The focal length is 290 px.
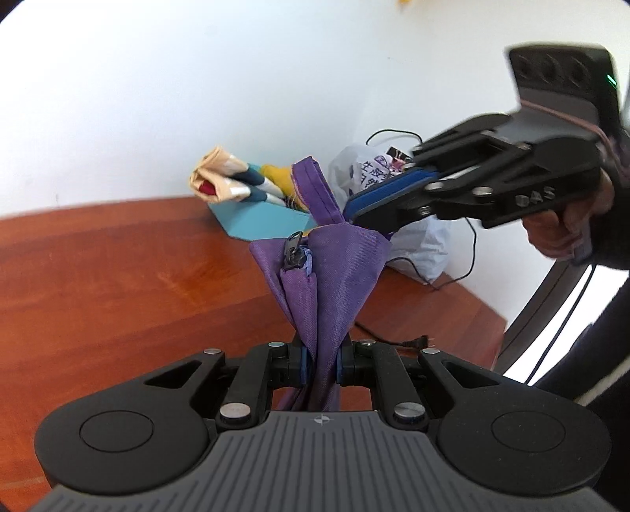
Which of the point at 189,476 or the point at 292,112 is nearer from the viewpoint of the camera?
the point at 189,476

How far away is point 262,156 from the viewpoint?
0.67 metres

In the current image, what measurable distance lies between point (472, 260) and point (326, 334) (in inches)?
27.88

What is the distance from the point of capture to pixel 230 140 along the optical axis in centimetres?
58.4

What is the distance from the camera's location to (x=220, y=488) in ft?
0.12

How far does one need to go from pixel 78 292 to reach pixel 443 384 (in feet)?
1.30

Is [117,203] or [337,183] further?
[337,183]

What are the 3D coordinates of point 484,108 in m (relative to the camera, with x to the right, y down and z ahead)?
(0.402, -0.371, 0.599)

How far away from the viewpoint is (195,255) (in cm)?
44.0

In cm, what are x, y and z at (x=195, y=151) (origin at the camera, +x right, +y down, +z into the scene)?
(-25.8, -21.6, 54.0)

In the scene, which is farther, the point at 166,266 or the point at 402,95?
the point at 402,95

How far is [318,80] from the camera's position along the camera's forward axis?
24.92 inches

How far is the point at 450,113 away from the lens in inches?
25.84

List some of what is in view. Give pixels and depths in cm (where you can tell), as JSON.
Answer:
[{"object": "purple shopping bag", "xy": [328, 271]}, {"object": "white plastic bag", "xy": [417, 244], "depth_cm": 59.4}]

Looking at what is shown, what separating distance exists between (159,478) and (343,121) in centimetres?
85.2

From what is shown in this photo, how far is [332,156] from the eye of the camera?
0.82 metres

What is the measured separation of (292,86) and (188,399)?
0.68 metres

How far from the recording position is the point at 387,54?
2.317 ft
